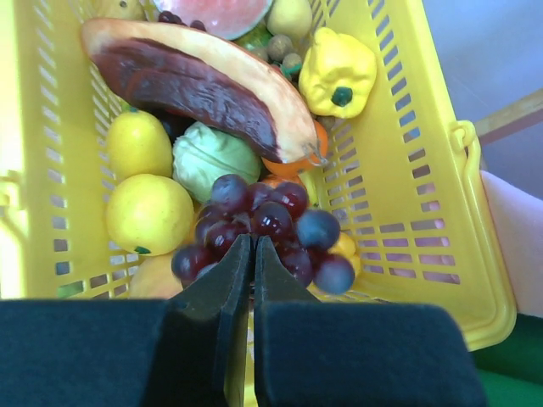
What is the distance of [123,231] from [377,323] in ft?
0.971

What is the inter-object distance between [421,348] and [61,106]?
0.298 m

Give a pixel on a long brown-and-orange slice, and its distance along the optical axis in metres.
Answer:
[195,80], 0.314 metres

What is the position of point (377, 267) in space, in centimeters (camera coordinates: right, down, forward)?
(12.1, 7.4, 37.0)

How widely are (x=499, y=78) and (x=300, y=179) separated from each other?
0.272 metres

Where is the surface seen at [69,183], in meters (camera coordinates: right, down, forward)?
(-0.152, -0.013, 0.248)

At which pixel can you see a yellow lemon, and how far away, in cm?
[148, 212], 29.0 cm

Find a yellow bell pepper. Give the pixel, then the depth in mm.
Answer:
(336,73), 305 mm

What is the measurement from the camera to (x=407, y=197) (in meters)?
0.307

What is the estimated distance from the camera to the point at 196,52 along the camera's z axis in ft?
1.012

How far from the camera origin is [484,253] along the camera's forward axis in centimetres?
23.9

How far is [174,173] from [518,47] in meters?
0.402

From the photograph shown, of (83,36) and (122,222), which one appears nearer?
(122,222)

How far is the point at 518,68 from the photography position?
1.236 feet

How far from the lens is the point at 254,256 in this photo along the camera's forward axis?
0.421 ft

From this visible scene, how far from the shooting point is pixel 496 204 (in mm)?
230

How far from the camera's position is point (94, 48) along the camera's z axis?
31.9cm

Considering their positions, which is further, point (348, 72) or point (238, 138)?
point (238, 138)

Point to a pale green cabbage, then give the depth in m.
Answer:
[212, 158], 0.331 m

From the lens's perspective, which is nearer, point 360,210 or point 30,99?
point 30,99

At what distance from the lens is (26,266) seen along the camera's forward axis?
18.5 cm
